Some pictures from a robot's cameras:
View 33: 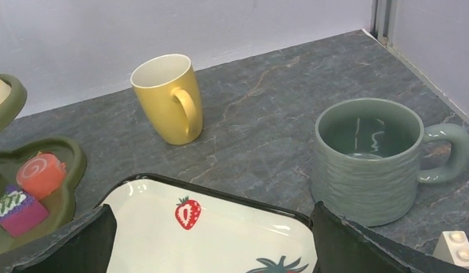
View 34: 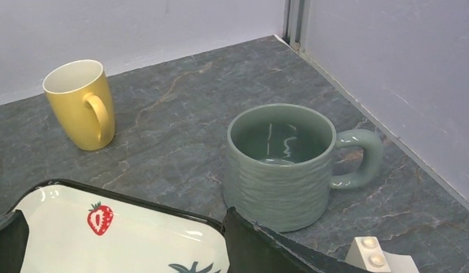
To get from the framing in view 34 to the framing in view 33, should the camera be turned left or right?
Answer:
left
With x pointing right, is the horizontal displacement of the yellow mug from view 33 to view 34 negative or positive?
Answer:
negative
